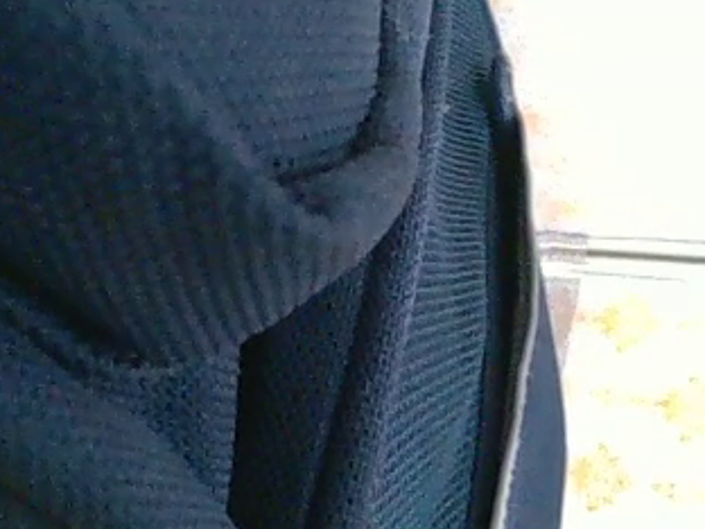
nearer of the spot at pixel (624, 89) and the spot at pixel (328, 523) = the spot at pixel (328, 523)
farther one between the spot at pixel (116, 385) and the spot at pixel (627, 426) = the spot at pixel (627, 426)
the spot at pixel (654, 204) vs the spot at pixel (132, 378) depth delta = 71 cm
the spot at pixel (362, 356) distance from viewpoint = 8 cm
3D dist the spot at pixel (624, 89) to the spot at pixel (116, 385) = 62 cm
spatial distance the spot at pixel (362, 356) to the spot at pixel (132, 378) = 2 cm
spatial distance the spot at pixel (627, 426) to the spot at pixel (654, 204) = 19 cm
